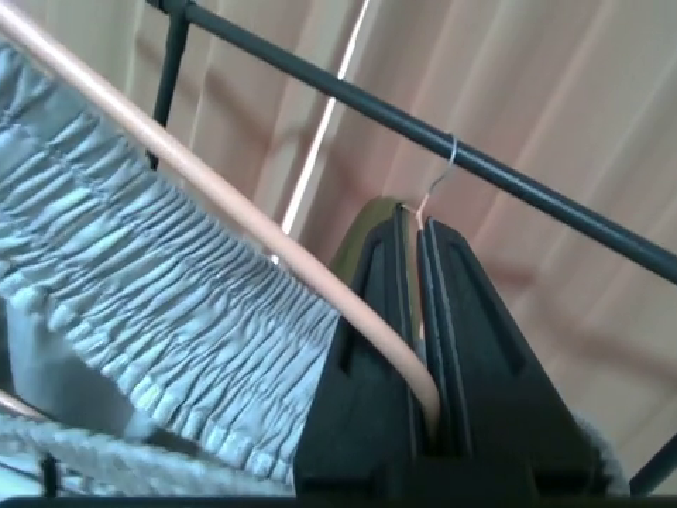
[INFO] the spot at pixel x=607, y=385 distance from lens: 643 mm.
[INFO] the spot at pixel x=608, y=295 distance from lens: 582 mm.
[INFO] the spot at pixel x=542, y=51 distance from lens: 502 mm.
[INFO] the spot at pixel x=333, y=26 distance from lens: 585 mm.
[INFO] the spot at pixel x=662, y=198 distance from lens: 513 mm.
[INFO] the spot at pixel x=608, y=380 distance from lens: 638 mm.
